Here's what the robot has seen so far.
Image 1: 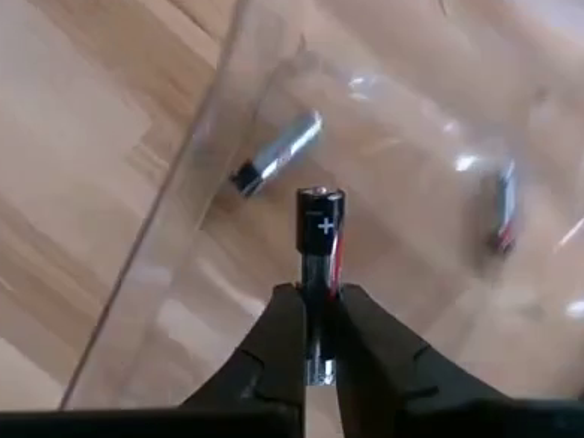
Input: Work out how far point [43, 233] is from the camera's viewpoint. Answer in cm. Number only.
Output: 23.0
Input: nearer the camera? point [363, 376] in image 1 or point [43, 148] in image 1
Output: point [363, 376] in image 1
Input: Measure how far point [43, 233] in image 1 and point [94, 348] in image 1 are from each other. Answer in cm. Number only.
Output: 6.2
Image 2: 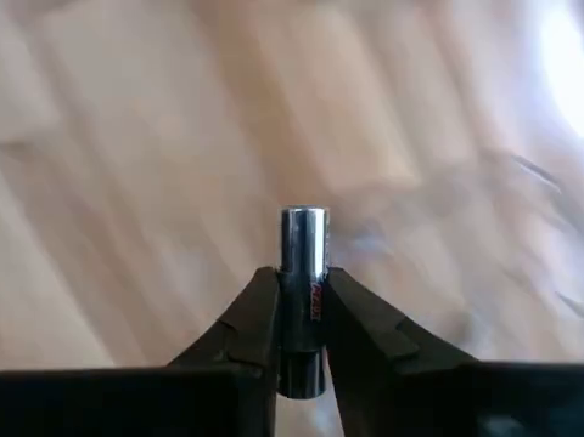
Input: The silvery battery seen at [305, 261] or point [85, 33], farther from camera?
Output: point [85, 33]
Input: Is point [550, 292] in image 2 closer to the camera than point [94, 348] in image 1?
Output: no
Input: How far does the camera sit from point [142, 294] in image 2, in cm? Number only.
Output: 22.8
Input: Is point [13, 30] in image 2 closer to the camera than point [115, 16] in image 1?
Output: yes
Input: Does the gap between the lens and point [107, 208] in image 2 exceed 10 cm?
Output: yes
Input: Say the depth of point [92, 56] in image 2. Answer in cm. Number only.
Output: 20.7
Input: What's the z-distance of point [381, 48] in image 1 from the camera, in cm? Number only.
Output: 24.2
